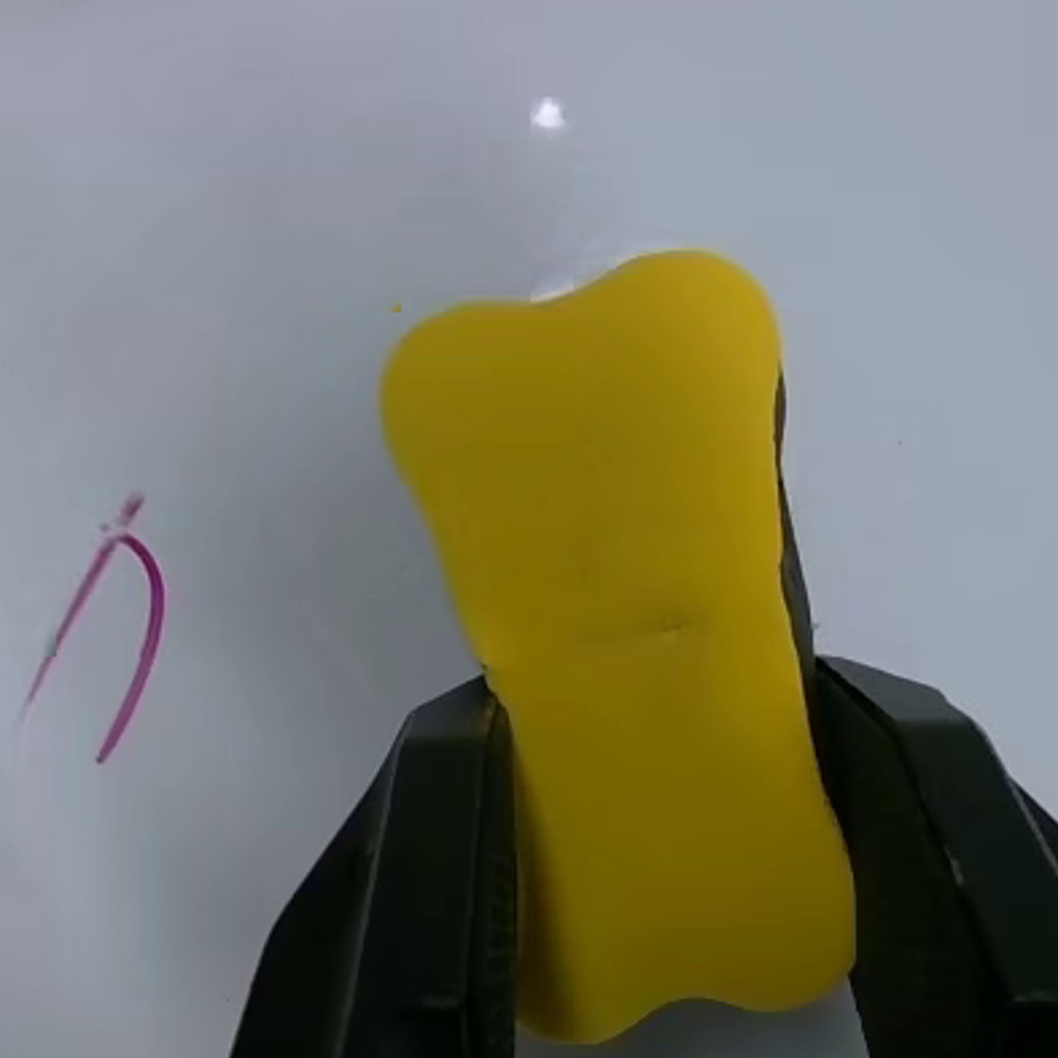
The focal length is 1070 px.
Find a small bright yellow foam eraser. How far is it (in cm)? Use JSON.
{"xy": [582, 440], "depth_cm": 9.0}
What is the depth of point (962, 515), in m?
0.127
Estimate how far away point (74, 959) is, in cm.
12.8
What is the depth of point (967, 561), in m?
0.126
